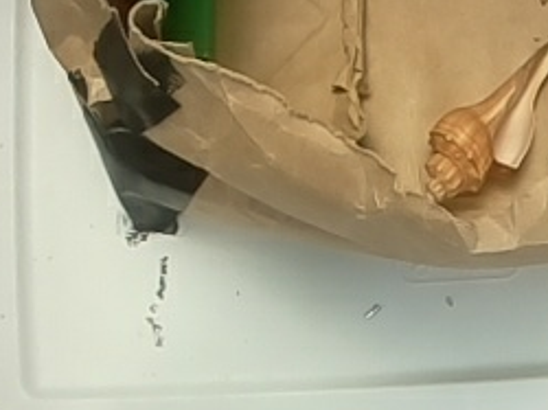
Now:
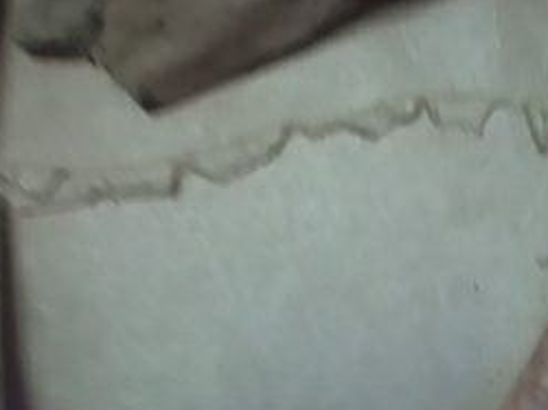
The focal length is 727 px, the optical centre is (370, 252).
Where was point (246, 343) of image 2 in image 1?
[435, 44]
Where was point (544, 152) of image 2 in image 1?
[543, 4]
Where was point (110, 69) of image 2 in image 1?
out of view
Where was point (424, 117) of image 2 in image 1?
out of view
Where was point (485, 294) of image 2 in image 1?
[514, 44]
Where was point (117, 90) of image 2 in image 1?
out of view
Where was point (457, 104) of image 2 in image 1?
out of view
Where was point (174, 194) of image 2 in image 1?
out of view
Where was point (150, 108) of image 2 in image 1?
out of view
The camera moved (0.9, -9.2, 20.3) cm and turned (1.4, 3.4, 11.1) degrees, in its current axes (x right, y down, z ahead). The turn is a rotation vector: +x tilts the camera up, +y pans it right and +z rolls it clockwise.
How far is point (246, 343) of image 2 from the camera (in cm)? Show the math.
In image 1: (435, 44)
Lens distortion: small
With the camera's turn undone = (435, 44) rotated by (-1.4, -3.4, -11.1) degrees = (353, 59)
Disparity in y = 59 − 343 = -284 px
Pixels from centre = 59 − 252 = -193 px
Depth = (focal length × move down − pixels from centre × move ahead) ÷ disparity = (727 × (-9.2) − (-193) × 20.3) ÷ (-284) = (-6688.4 − (-3917.9)) ÷ (-284) = -2770.5 ÷ (-284) = 9.8 cm
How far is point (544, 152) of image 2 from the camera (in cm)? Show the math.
In image 1: (543, 4)
Lens distortion: small
With the camera's turn undone = (543, 4) rotated by (-1.4, -3.4, -11.1) degrees = (449, 2)
Disparity in y = 2 − 152 = -150 px
Pixels from centre = 2 − 252 = -250 px
Depth = (focal length × move down − pixels from centre × move ahead) ÷ disparity = (727 × (-9.2) − (-250) × 20.3) ÷ (-150) = (-6688.4 − (-5075)) ÷ (-150) = -1613.4 ÷ (-150) = 10.8 cm
